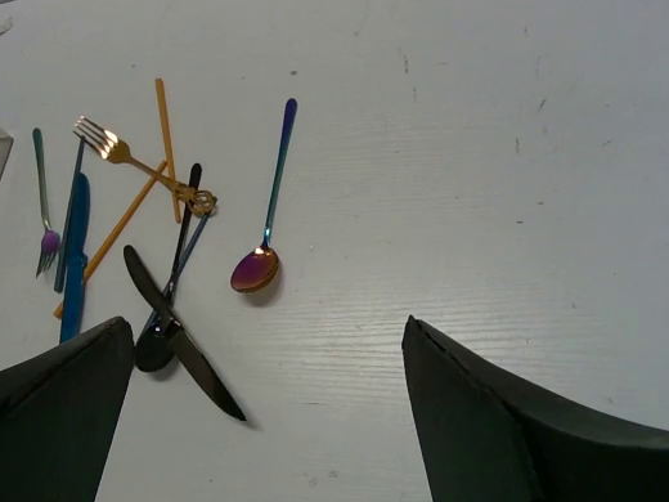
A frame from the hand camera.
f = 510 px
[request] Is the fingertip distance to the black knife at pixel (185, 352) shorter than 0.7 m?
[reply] Yep.
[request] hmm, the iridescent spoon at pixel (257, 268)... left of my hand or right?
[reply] left
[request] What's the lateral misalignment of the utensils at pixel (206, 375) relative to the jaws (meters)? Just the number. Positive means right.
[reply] -0.061
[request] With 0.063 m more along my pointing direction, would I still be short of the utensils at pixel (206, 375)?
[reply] Yep.
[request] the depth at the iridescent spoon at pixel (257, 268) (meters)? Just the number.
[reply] 0.416
